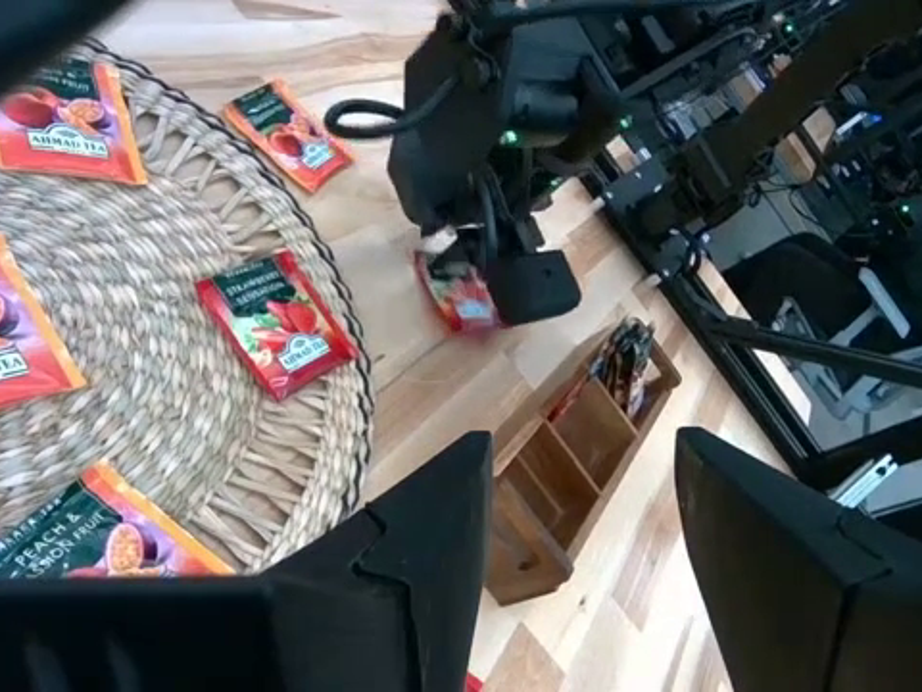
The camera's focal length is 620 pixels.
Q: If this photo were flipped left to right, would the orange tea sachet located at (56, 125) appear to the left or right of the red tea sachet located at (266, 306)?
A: right
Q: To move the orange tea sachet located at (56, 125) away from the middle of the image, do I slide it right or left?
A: left
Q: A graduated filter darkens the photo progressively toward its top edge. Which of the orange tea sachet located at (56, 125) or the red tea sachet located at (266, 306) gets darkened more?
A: the orange tea sachet
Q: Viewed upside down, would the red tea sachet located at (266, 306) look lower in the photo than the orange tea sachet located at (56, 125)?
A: no
